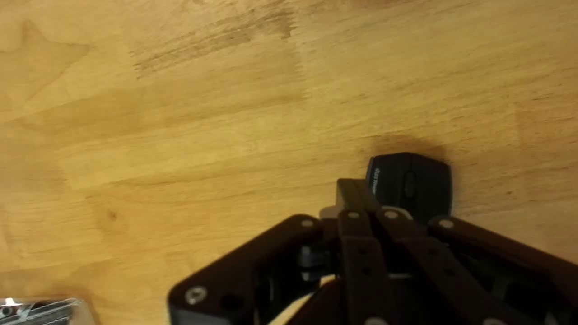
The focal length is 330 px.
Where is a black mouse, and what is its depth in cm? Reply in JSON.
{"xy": [408, 177], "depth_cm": 22.0}
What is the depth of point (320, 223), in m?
0.121
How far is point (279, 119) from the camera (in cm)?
25.2
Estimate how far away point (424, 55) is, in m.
0.217
